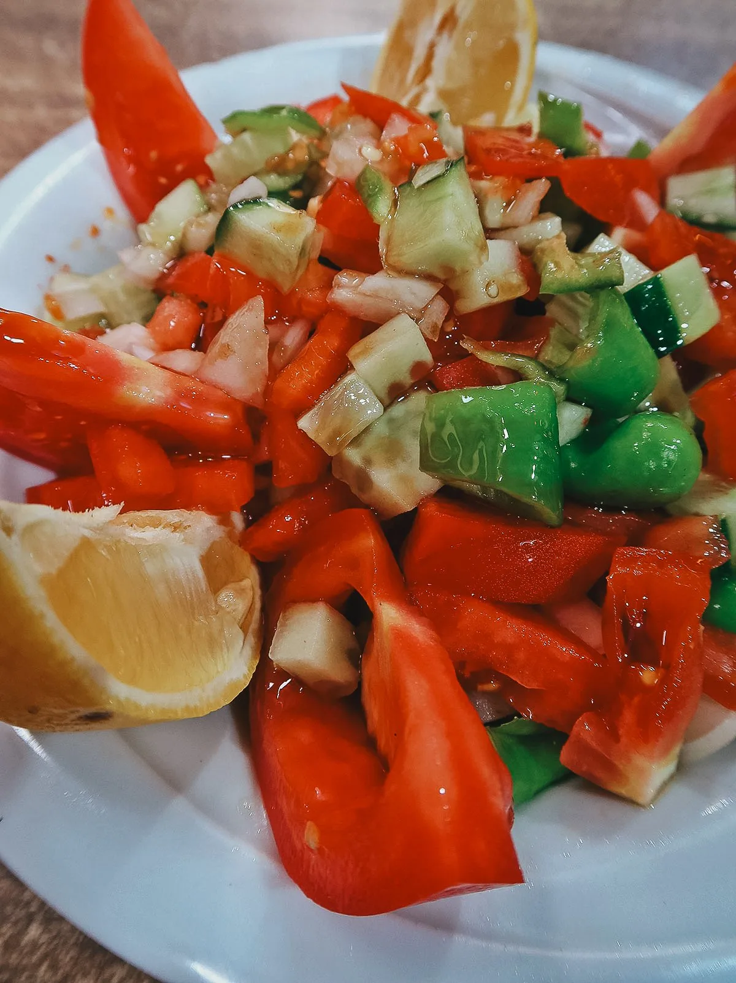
Q1. I need the width of the diced tomato piece at (643, 674). In millimeters, please. Roughly is fine.
A1. About 15 mm, judging by the image.

Q2. I need the width of the white onion piece at (380, 295). In millimeters, please. Roughly is fine.
A2. About 10 mm, judging by the image.

Q3. I need the width of the green vegetable piece at (497, 446). In millimeters, please. Roughly is fine.
A3. About 21 mm, judging by the image.

Q4. I need the width of the chopped cucumber at (388, 460). In millimeters, please. Roughly is fine.
A4. About 19 mm, judging by the image.

